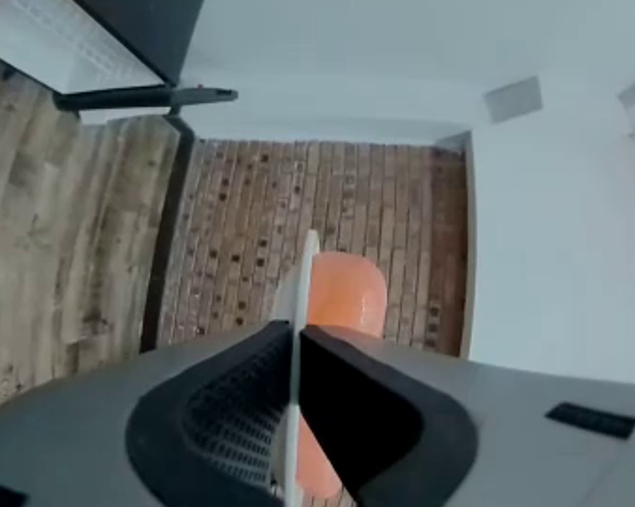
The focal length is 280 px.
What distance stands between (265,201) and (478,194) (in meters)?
0.90

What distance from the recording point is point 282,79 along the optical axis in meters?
1.03

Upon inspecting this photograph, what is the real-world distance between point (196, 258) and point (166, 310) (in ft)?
0.99

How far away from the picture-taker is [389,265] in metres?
1.20

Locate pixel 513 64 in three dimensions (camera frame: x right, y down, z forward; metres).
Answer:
(0.750, -0.644, 0.789)

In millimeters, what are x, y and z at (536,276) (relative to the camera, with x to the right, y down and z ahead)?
(851, 127, 999)

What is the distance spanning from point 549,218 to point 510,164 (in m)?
0.27

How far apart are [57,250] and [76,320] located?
287 millimetres

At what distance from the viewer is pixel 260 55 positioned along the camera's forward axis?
0.88m

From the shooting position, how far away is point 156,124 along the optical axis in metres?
1.08

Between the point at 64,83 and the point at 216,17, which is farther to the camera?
the point at 216,17

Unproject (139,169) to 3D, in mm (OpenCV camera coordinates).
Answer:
(-775, -339, 1052)

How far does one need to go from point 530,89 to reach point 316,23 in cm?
85.4

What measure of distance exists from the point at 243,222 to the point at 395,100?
2.774 ft

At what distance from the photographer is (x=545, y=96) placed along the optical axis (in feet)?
2.66

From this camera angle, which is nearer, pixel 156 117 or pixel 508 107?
pixel 508 107

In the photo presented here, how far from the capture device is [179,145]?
127.8cm

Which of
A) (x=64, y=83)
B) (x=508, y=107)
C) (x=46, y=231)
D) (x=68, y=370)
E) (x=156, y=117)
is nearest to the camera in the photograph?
(x=64, y=83)

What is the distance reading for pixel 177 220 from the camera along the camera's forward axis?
1279 millimetres

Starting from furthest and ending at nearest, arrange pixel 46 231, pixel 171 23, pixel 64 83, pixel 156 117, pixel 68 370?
pixel 156 117 > pixel 68 370 > pixel 46 231 > pixel 64 83 > pixel 171 23

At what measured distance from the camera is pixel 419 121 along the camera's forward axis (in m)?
1.02

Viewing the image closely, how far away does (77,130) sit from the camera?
69.2cm

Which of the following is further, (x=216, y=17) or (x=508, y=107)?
(x=508, y=107)
